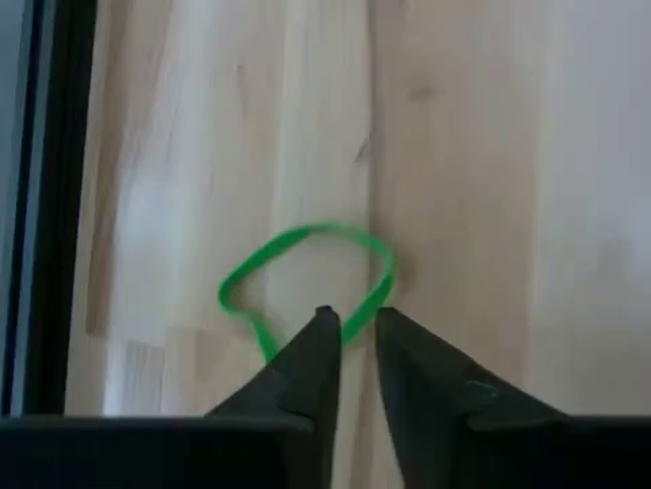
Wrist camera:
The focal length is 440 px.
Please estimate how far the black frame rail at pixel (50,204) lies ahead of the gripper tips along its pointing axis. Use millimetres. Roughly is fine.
81 mm
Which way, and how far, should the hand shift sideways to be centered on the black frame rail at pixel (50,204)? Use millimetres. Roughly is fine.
123 mm left
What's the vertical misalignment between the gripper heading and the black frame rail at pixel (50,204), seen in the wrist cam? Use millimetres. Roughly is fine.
10 mm up
